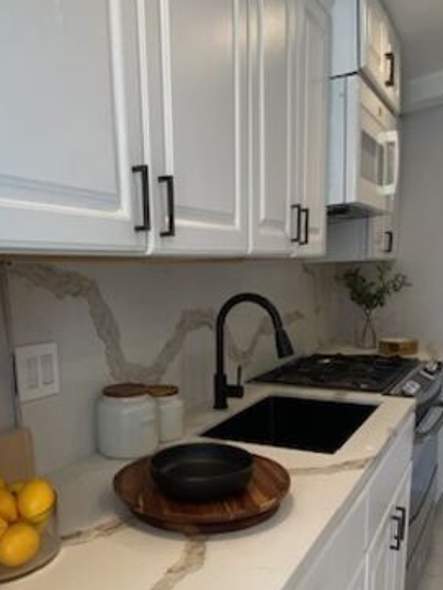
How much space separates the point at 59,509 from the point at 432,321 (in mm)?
2760

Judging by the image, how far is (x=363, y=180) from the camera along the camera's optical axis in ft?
6.59

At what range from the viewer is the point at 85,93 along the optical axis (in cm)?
79

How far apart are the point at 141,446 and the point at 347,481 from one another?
0.46 m

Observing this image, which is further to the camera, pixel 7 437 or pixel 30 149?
pixel 7 437

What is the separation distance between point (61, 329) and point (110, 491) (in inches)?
14.5

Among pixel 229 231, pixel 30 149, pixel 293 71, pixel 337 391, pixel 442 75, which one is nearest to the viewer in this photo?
pixel 30 149

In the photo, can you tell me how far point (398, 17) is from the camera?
2.29m

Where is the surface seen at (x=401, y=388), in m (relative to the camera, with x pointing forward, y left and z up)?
(1.86, -0.61, -0.33)

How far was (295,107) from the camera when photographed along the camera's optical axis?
5.07 feet

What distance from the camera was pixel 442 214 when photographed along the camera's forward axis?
3.22m

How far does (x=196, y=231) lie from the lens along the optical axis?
41.7 inches

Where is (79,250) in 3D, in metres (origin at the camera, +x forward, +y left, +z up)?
(0.77, 0.20, 0.06)

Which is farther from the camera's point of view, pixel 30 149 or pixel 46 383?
pixel 46 383

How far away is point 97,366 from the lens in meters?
1.27

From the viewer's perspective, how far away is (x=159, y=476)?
3.06 ft

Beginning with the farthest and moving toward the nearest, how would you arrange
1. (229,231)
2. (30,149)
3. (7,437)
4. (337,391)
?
(337,391)
(229,231)
(7,437)
(30,149)

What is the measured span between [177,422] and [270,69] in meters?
0.85

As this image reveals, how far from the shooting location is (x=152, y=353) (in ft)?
4.84

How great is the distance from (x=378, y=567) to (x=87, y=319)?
0.98m

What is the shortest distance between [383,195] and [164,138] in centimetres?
158

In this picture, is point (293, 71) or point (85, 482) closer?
point (85, 482)

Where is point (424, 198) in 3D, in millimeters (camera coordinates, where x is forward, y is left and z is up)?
(3268, -1121, 503)
